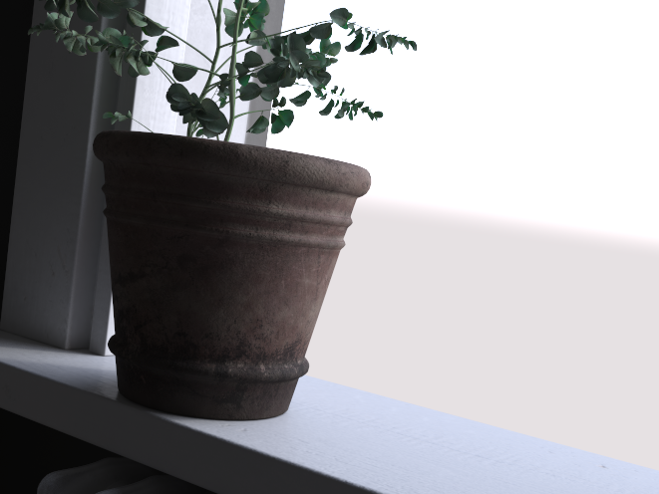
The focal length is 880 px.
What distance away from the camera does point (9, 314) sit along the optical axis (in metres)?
1.51

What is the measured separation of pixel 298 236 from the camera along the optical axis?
108cm

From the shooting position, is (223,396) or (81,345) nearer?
(223,396)

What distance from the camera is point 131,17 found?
3.65ft

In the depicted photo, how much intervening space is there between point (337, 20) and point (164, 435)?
0.56 meters

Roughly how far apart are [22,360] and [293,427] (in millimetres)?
452

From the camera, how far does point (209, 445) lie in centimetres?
103

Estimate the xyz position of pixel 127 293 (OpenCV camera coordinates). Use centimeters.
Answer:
(-26, 6, 111)

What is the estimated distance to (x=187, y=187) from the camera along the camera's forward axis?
1.04 meters

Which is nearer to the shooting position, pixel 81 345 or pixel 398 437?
pixel 398 437

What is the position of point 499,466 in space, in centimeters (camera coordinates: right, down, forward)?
(21, 27, 108)

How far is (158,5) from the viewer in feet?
4.64

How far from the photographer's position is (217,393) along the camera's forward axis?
3.59 feet

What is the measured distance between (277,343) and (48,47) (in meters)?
0.70

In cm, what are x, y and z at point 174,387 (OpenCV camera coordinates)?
(-19, 18, 109)

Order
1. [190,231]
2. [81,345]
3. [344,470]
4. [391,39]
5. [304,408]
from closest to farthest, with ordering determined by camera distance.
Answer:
[344,470]
[190,231]
[391,39]
[304,408]
[81,345]

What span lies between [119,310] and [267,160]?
11.5 inches

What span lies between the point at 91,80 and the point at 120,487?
2.19 ft

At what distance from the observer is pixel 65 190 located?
1436 mm

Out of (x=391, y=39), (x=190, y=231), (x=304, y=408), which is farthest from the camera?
(x=304, y=408)

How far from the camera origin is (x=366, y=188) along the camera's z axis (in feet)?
3.81

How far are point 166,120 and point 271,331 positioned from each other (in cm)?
52

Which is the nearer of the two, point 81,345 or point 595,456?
point 595,456
